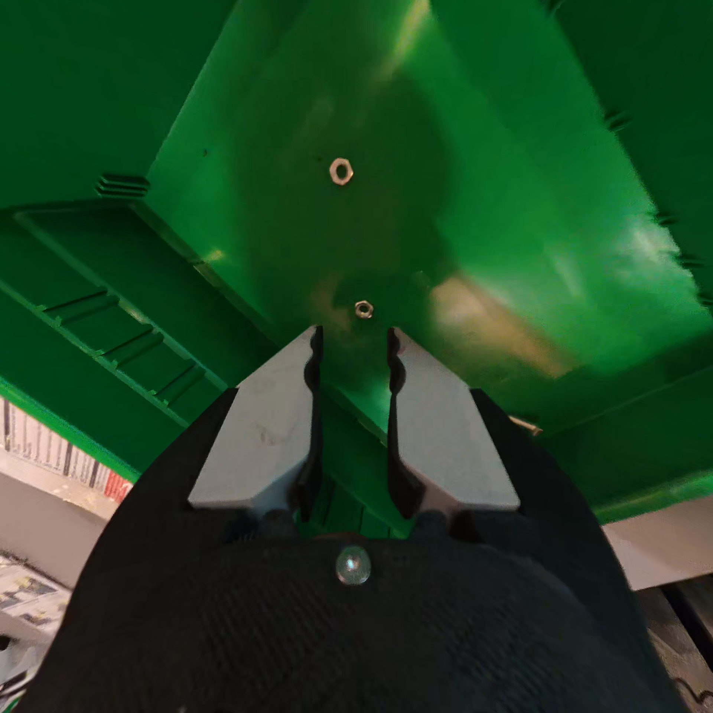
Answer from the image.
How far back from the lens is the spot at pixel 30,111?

9.6 centimetres

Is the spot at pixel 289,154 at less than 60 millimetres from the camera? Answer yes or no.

No

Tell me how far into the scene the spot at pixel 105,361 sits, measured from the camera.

11.5 centimetres

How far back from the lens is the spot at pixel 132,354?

12.3 centimetres

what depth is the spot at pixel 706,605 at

127.7 centimetres

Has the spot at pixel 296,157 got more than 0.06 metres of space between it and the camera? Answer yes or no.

Yes

